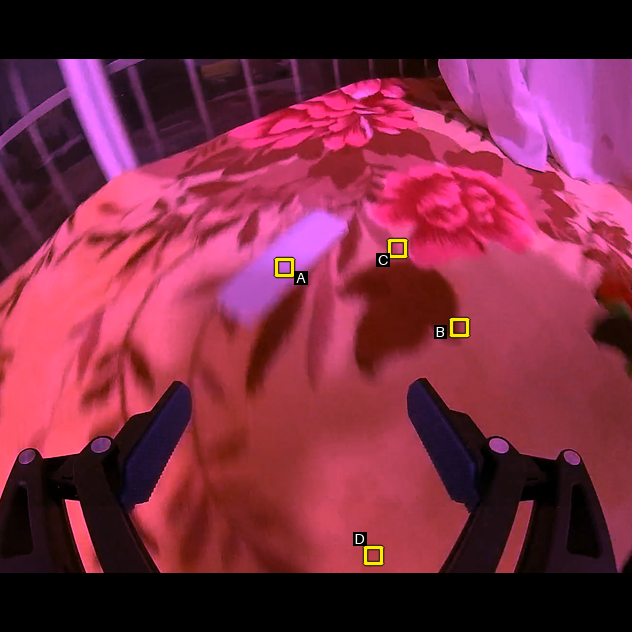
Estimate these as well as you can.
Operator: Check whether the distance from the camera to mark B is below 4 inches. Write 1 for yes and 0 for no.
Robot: 0
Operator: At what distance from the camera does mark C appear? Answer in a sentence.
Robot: Mark C is at a depth of 9.6 inches.
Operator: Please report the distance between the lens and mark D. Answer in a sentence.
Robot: Mark D has a depth from the camera of 4.3 inches.
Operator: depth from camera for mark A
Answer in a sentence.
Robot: Mark A appears at a camera distance of 8.2 inches.
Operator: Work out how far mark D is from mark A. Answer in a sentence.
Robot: Measured point to point, mark D and mark A are 7.4 inches apart.
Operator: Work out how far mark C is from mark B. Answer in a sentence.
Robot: The estimated distance from mark B to mark C is 3.5 inches.
